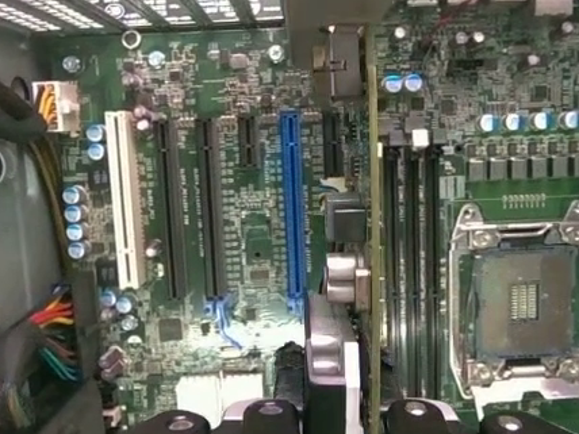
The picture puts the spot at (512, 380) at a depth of 27.0 centimetres.
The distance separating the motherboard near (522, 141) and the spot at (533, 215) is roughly 3.8 centimetres.
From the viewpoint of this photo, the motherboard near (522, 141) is 25.9 centimetres away.
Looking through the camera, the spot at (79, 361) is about 25.7 centimetres away.
